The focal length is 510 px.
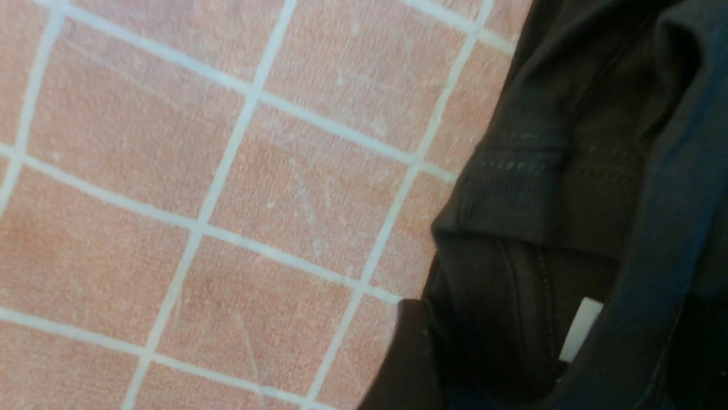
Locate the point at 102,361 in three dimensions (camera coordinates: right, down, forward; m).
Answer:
(-0.073, 0.042, 0.143)

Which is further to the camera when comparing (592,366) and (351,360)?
(351,360)

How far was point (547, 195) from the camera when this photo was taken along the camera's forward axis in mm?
128

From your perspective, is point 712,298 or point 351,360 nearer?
point 712,298

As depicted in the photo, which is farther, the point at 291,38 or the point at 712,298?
the point at 291,38

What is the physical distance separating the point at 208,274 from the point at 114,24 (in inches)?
2.71

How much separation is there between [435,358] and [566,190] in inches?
2.43

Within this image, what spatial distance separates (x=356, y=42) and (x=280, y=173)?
4.1 cm

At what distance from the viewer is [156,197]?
13.8 cm

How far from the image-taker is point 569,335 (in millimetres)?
128

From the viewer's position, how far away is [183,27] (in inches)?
5.20

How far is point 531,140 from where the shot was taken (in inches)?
5.11

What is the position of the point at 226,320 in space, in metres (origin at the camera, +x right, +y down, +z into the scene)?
(-0.040, 0.031, 0.147)

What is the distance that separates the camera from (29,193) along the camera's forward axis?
133 mm

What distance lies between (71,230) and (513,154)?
117 millimetres

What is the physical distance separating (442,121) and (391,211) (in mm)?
30

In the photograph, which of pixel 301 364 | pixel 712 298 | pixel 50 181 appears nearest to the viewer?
pixel 712 298

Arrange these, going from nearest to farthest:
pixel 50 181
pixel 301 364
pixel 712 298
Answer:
pixel 712 298
pixel 50 181
pixel 301 364

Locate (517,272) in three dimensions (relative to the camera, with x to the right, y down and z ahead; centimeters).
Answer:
(3.8, 1.5, 12.8)

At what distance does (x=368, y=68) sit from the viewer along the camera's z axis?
14.1cm

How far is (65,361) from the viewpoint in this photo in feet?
0.46

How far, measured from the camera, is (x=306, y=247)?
0.482ft

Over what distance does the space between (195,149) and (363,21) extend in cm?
5.7
